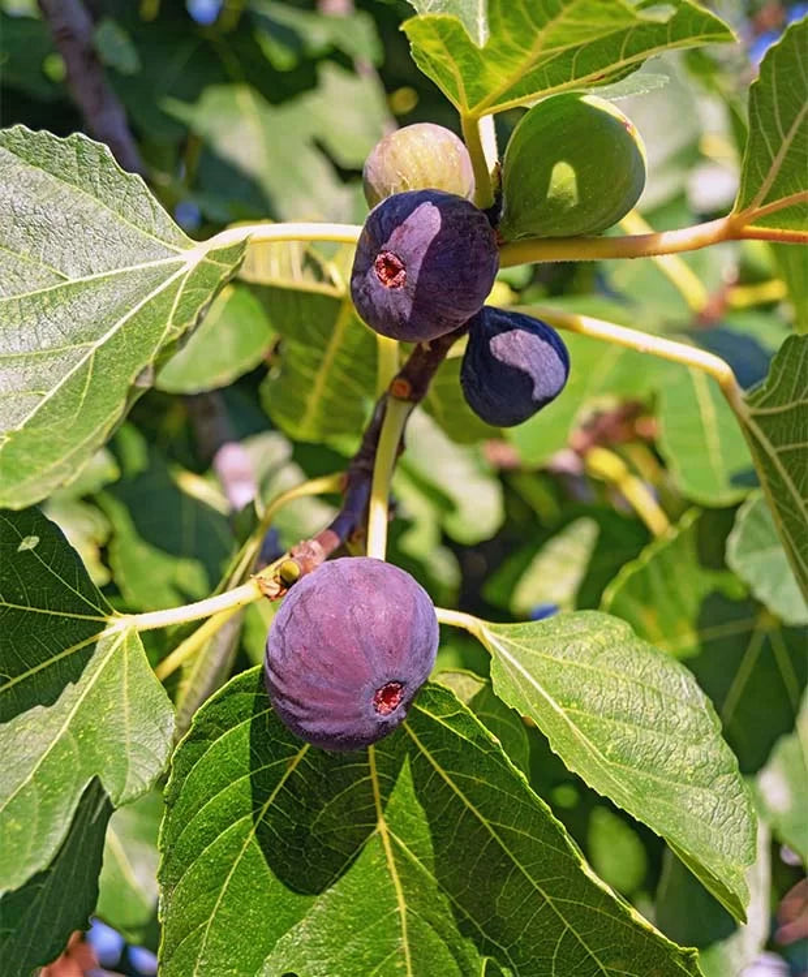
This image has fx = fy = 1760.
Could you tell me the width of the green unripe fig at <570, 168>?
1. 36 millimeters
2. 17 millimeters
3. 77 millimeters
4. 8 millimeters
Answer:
1
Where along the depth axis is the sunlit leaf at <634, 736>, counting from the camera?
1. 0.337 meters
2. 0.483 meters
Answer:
2
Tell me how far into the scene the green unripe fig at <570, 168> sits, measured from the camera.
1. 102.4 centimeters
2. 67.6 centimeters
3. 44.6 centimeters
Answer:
3
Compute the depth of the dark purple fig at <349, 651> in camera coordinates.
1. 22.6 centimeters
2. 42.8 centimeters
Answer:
2
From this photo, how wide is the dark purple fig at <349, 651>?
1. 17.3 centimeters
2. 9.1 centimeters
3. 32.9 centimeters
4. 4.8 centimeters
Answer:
4
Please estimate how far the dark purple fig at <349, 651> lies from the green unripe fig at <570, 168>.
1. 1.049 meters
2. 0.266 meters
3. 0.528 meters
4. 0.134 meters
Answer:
4
